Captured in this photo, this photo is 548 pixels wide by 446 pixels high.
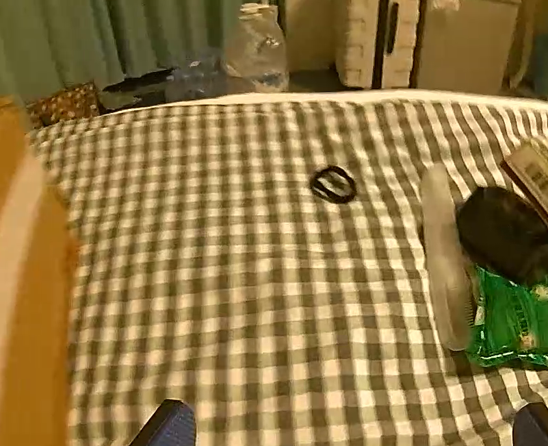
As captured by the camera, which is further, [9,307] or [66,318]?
[66,318]

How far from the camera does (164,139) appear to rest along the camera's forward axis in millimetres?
392

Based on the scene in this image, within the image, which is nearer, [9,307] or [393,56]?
[9,307]

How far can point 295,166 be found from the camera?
362mm

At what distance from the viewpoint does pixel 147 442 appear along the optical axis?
0.275 ft

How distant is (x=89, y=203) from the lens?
353 millimetres

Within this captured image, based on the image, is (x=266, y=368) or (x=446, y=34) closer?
(x=266, y=368)

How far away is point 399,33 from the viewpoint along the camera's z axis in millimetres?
1425

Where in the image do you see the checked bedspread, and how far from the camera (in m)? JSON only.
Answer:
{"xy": [267, 300], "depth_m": 0.269}

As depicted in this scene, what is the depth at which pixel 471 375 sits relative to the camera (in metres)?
0.221

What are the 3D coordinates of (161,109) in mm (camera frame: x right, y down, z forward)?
(-121, -121, 423)

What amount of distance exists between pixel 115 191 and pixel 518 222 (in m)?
0.328

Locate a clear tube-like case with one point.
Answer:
(443, 259)

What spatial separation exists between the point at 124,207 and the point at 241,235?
113mm

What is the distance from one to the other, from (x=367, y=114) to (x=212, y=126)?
0.144 m

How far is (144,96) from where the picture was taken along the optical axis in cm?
177.8

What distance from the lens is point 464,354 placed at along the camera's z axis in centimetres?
23.0

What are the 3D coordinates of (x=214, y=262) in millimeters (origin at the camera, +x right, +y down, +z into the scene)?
(-42, 27, 294)

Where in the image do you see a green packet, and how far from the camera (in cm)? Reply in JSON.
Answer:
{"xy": [520, 324], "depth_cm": 22.1}

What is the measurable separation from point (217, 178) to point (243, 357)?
0.168 metres

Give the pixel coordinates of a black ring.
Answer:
(332, 185)
